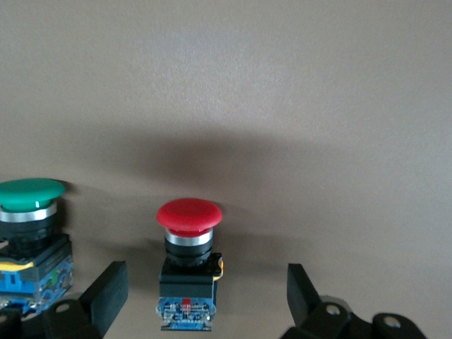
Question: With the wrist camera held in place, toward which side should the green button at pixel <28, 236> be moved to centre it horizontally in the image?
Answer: Right

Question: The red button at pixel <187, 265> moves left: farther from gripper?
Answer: Yes

